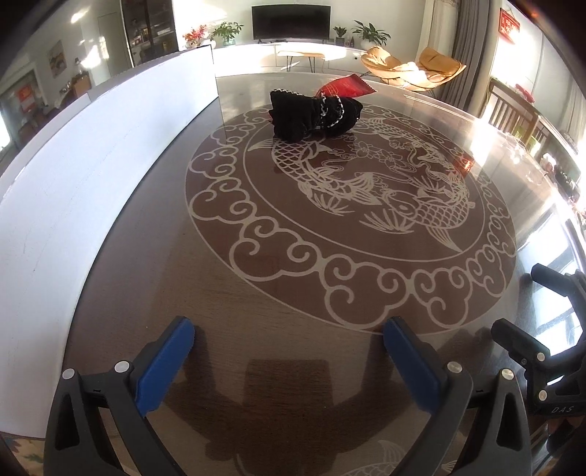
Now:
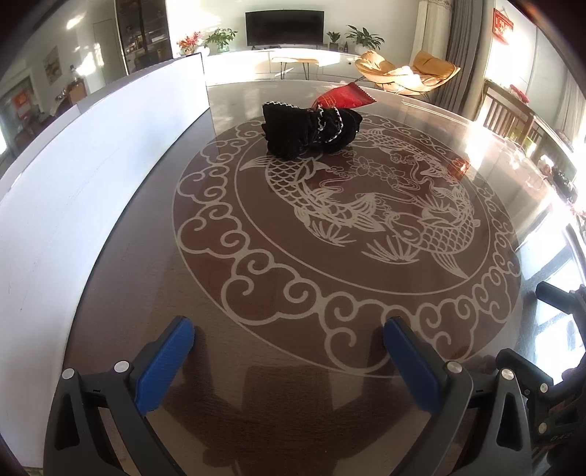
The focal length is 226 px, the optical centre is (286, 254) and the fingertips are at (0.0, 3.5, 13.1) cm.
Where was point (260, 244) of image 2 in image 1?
[266, 212]
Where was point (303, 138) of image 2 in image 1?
[307, 122]
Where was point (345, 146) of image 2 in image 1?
[346, 131]
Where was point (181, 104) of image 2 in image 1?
[191, 92]
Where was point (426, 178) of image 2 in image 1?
[423, 162]
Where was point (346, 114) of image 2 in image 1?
[347, 101]
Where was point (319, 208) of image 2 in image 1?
[321, 183]
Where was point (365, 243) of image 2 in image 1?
[363, 214]
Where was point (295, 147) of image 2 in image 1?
[299, 129]
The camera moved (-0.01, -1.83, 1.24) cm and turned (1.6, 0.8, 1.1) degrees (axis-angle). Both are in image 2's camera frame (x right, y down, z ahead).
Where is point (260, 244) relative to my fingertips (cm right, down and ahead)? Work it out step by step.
Match in image 1: (266, 212)
Lens distortion: small
Corrected for the turn = (266, 212) rotated by (-1.6, -0.8, -1.1) degrees = (262, 219)
Shift in y = 219 - 244 = -25 px
Pixels from centre = 219 - 254 = -35 px
Depth = (focal length * move down - pixels from centre * move ahead) / shift = (226 * (-1.83) - (-35) * 1.24) / (-25) = (-413.58 - (-43.4)) / (-25) = -370.18 / (-25) = 14.8 cm
Right of the camera = (x - centre x) * depth / focal length = (260 - 286) * 14.8 / 226 = -1.7 cm
Down from the camera = (y - centre y) * depth / focal length = (244 - 254) * 14.8 / 226 = -0.7 cm
Offset = (right, down, depth) - fingertips = (-1.7, -0.7, 14.8) - (0.0, 3.5, 13.1) = (-1.7, -4.2, 1.7) cm
Would the fingertips close on that exact spot? no
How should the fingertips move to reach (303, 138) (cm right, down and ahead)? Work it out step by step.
Match in image 1: (307, 122)
Lens distortion: too large to triangulate
Depth by eye ≈ 17.8 cm
Right of the camera ≈ 1.5 cm
Down from the camera ≈ -10.1 cm
Offset = (right, down, depth) - fingertips = (1.5, -10.1, 17.8) - (0.0, 3.5, 13.1) = (1.5, -13.6, 4.7) cm
Would the fingertips close on that exact spot? no
